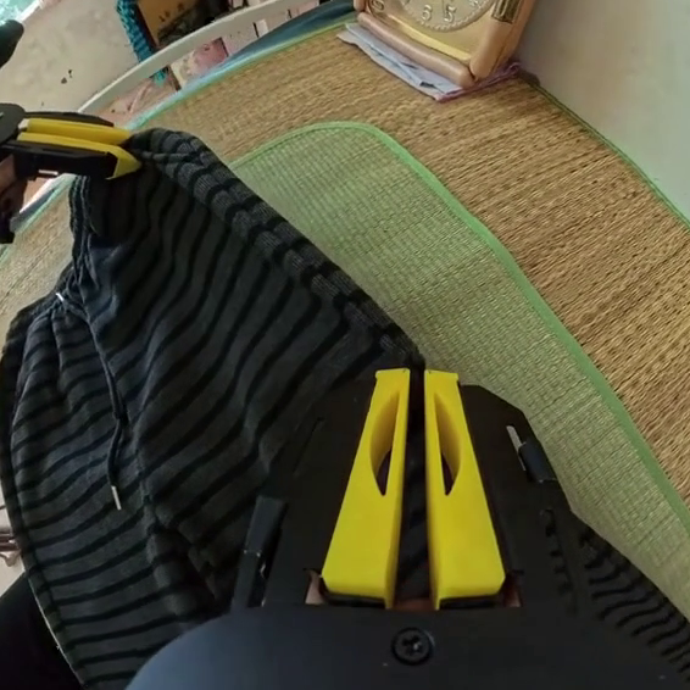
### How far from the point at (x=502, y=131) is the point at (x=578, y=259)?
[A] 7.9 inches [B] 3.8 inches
A

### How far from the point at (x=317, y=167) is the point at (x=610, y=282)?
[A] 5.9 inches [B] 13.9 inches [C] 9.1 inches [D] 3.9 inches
B

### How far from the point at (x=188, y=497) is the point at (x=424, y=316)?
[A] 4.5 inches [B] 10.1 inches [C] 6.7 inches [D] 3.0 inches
B

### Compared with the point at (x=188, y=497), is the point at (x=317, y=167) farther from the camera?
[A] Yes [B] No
A

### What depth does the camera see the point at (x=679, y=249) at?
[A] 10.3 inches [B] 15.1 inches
A

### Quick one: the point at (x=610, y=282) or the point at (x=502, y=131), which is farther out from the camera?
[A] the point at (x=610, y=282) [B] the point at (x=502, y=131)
B

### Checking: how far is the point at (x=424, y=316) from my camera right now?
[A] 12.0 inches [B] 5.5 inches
A

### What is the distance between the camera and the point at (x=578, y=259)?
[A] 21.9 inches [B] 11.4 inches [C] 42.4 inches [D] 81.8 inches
B

